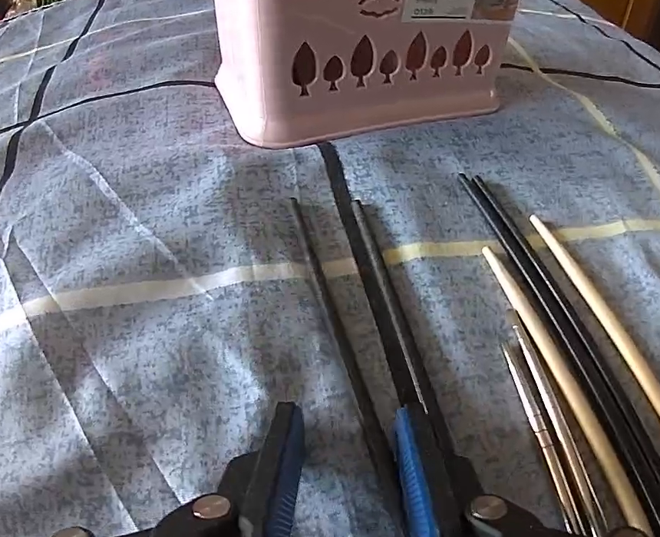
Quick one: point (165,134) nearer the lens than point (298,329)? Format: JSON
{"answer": false}

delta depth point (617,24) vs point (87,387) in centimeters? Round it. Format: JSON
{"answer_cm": 125}

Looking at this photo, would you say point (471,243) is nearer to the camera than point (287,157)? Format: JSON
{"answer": true}

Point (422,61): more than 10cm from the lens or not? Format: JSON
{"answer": true}

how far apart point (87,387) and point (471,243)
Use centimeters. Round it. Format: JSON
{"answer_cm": 14}

